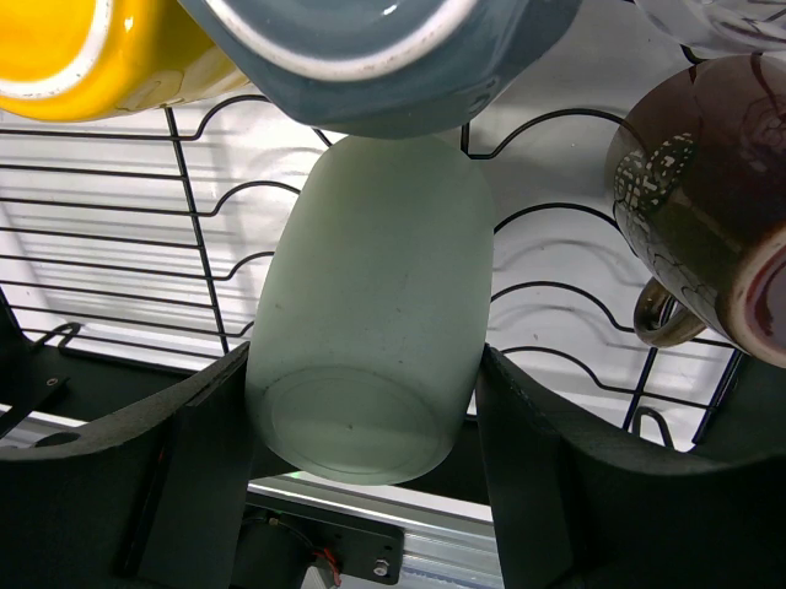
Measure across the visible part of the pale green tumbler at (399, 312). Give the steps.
Physical span ~ 5.8 cm
Edges: (266, 279), (484, 333)
Span in the image = sqrt((484 - 266)**2 + (333 - 279)**2) = 225 px
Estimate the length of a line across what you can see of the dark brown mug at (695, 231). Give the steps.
Physical span ~ 8.4 cm
Edges: (695, 66), (695, 334)
Span in the image = 334 - 66 = 268 px
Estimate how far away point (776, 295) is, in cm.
9.8
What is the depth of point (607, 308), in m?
0.229
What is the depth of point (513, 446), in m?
0.103
